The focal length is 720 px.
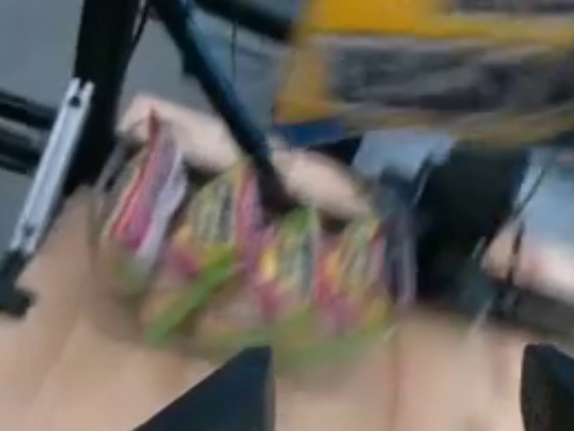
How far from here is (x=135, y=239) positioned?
53.4 cm

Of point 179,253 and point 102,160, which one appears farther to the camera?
point 102,160

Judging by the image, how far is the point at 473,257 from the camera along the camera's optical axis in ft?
2.305

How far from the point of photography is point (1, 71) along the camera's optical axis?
7.381 ft

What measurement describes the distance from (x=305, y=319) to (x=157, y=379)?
0.124 metres

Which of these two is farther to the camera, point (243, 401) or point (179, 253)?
point (179, 253)

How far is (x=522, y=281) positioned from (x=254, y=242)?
13.63 inches

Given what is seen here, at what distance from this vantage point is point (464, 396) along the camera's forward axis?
0.636 m

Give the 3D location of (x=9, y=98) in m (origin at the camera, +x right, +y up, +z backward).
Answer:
(-0.272, 0.114, -0.731)

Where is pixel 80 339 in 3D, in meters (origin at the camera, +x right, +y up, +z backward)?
(-0.159, -0.097, -0.563)

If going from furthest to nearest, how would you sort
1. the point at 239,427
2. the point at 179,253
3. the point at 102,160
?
the point at 102,160
the point at 179,253
the point at 239,427

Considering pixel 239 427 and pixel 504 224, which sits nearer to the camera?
pixel 239 427

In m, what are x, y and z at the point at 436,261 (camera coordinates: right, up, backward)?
(0.150, -0.047, -0.706)

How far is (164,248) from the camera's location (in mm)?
556

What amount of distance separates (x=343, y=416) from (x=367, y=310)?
8.9cm

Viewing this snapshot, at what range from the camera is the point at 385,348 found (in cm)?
65.3

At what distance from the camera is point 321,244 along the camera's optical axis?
0.622 m

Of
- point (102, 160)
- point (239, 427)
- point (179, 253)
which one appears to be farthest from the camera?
point (102, 160)

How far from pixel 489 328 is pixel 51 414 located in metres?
0.431

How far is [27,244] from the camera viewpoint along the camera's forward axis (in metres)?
0.614

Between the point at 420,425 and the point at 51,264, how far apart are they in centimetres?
34.0

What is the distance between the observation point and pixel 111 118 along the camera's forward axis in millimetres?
649

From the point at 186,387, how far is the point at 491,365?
303mm
